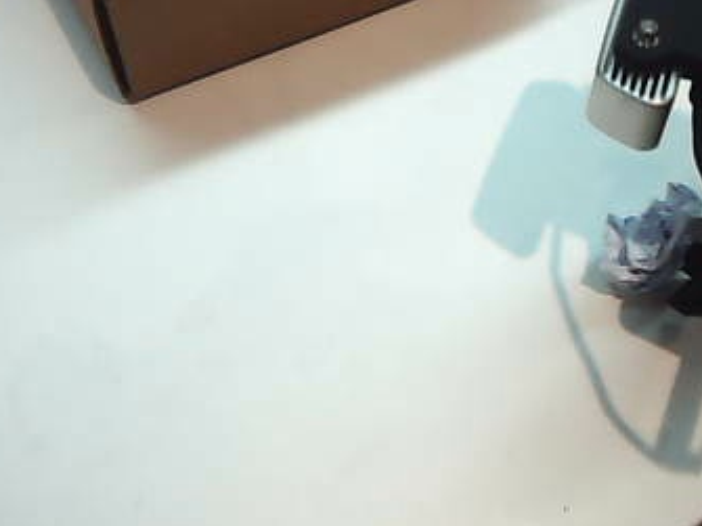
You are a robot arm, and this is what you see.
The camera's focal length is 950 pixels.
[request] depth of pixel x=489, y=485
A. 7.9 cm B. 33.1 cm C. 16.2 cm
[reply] B.
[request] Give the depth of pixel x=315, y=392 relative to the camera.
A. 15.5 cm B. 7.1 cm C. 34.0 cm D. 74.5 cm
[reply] C.
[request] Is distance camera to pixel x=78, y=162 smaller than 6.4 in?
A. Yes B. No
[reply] B.
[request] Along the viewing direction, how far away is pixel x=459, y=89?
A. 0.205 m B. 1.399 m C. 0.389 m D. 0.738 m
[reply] C.
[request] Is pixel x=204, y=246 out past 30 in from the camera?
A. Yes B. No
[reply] B.
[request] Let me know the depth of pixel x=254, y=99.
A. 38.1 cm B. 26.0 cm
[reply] A.
